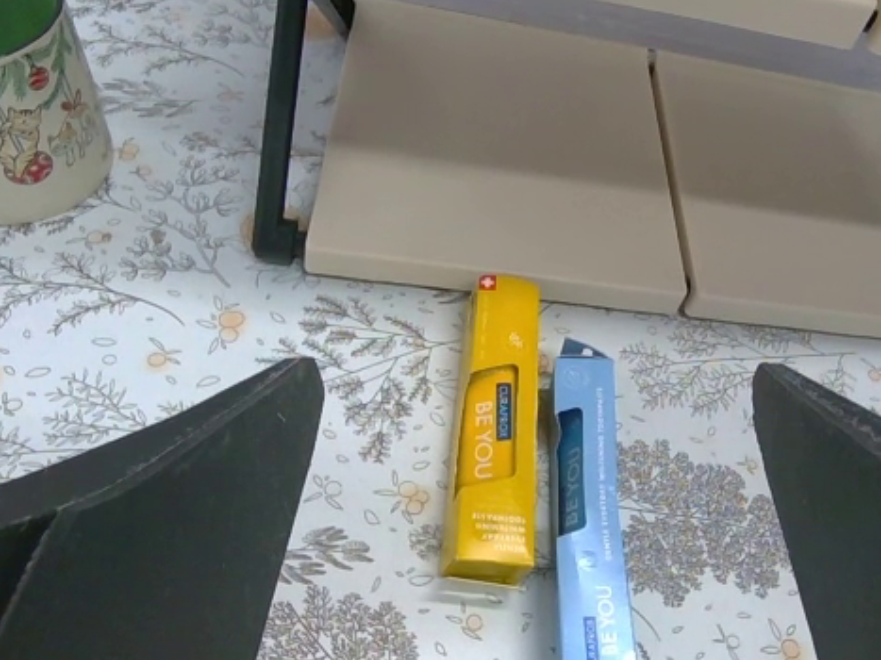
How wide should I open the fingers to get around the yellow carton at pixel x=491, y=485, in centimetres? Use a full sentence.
To fit around the yellow carton at pixel x=491, y=485, the fingers should spread 4.2 cm.
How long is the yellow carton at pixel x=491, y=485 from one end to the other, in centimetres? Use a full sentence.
Along its longest axis, the yellow carton at pixel x=491, y=485 measures 16.1 cm.
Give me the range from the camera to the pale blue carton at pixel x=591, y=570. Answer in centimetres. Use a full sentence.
In this image, the depth of the pale blue carton at pixel x=591, y=570 is roughly 33.4 cm.
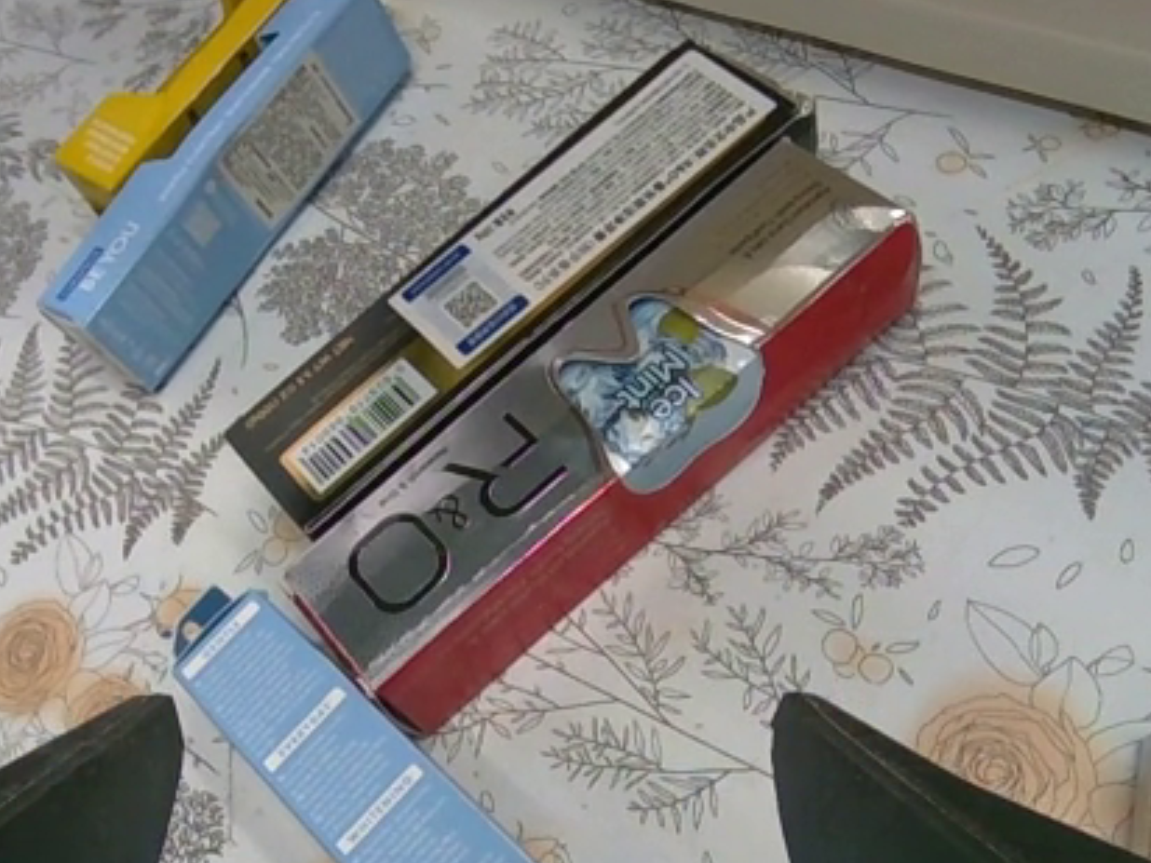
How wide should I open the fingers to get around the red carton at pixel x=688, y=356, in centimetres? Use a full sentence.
To fit around the red carton at pixel x=688, y=356, the fingers should spread 6.0 cm.
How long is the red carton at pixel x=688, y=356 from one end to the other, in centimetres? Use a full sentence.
Along its longest axis, the red carton at pixel x=688, y=356 measures 18.3 cm.
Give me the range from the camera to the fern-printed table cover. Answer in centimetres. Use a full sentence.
In this image, the depth of the fern-printed table cover is roughly 28.1 cm.
